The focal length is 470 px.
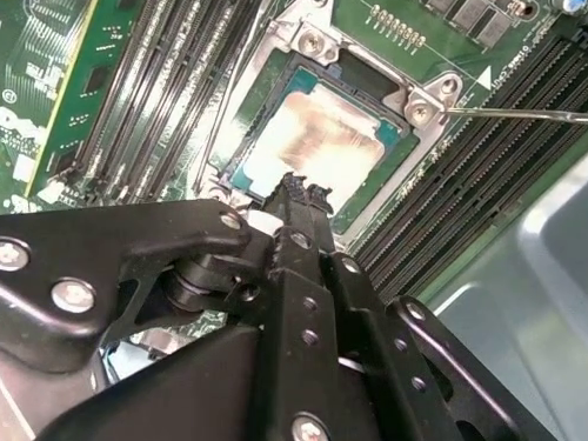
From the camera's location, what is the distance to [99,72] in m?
0.150

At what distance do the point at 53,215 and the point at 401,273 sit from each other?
6.45 inches

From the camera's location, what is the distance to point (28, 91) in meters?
0.170

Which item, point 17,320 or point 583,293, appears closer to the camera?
point 17,320

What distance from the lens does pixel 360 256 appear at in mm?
210

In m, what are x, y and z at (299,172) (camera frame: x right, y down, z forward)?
(0.002, -0.018, 0.181)

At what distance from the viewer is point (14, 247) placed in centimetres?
6.8

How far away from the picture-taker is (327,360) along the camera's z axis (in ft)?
0.258

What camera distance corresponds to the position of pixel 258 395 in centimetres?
6.8

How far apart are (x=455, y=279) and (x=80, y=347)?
0.607 ft

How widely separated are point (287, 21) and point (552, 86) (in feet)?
0.314

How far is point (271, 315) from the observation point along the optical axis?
0.281 ft

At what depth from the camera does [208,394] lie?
0.067 metres

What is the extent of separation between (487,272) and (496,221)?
2.2 cm

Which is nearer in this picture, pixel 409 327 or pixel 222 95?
pixel 409 327

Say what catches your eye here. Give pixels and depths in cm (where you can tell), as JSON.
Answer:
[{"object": "cpu", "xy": [331, 145], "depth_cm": 17.5}, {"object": "thin lever rod", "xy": [532, 112]}]

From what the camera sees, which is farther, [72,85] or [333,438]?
[72,85]

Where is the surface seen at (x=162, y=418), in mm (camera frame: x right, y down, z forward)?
(-17, 26, 60)
